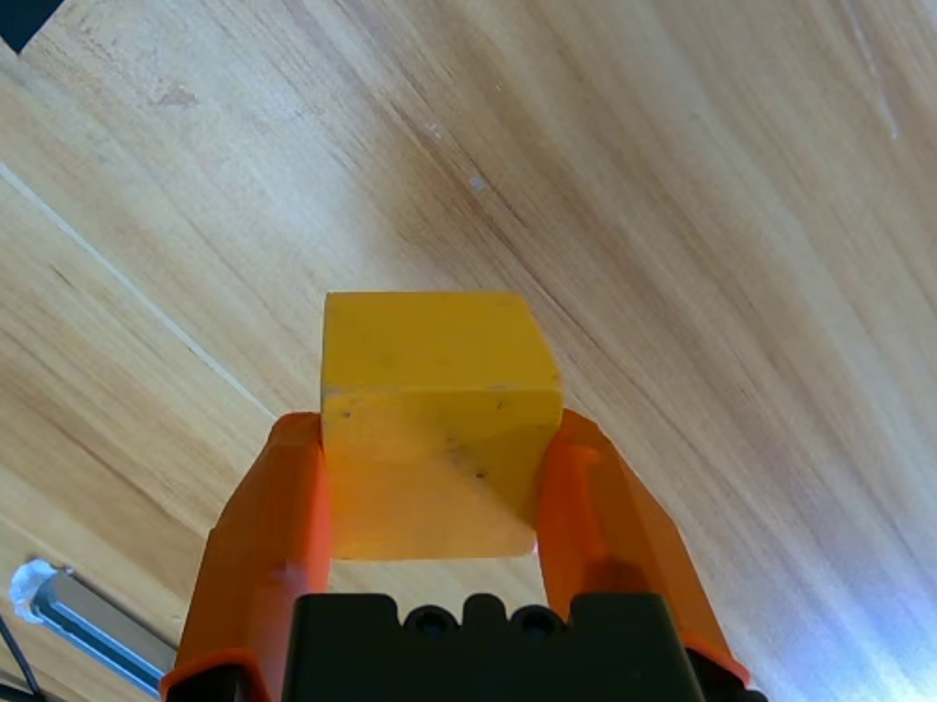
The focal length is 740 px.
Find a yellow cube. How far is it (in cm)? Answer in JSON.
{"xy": [441, 382], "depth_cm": 12.5}
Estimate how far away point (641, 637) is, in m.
0.077
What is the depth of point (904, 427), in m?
0.245
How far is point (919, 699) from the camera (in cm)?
31.7
